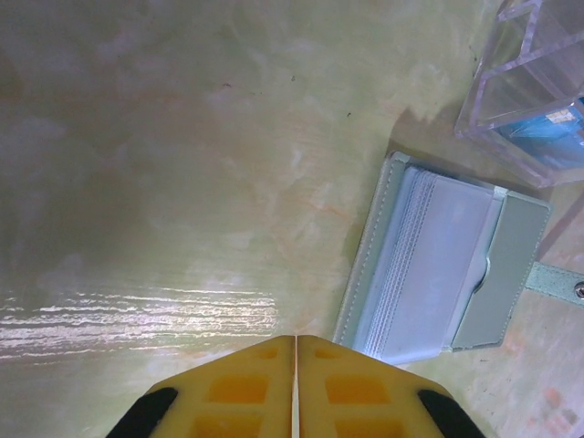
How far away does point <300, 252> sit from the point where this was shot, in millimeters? 148mm
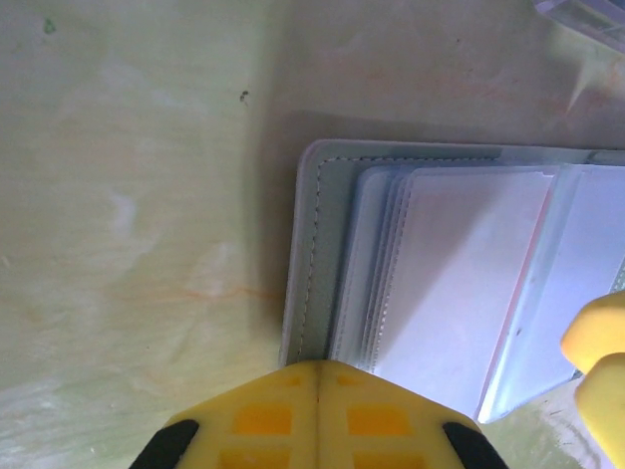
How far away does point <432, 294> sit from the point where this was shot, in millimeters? 98mm
